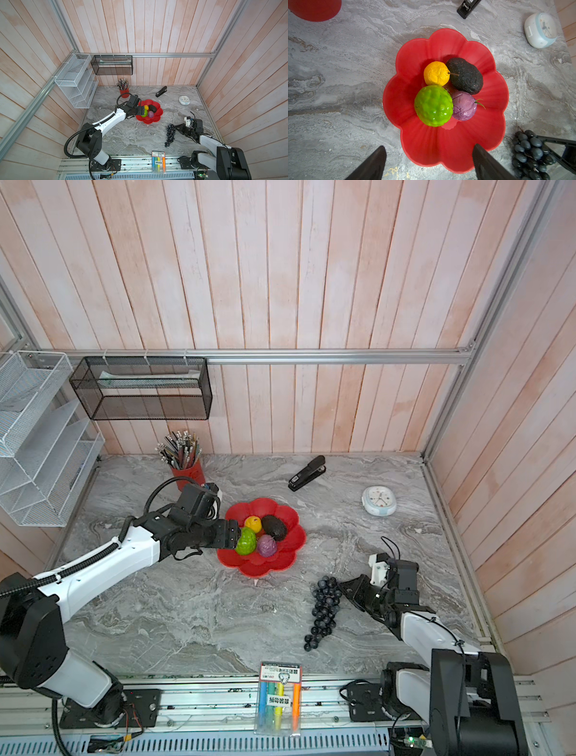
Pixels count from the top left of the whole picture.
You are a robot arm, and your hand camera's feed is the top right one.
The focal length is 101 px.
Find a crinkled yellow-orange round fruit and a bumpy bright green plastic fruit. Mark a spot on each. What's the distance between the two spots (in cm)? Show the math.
Crinkled yellow-orange round fruit: pixel (436, 72), depth ≈ 19.1 cm
Bumpy bright green plastic fruit: pixel (433, 105), depth ≈ 16.0 cm
Difference across the image ≈ 5.5 cm
Depth difference = 19.1 - 16.0 = 3.1 cm
Distance = sqrt(difference across the image^2 + depth difference^2) = sqrt(5.5^2 + 3.1^2) = 6.3 cm
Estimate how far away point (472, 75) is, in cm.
20.2
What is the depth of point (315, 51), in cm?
19.2
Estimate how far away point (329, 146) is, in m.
0.18
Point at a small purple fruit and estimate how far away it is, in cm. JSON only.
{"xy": [463, 105], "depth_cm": 19.0}
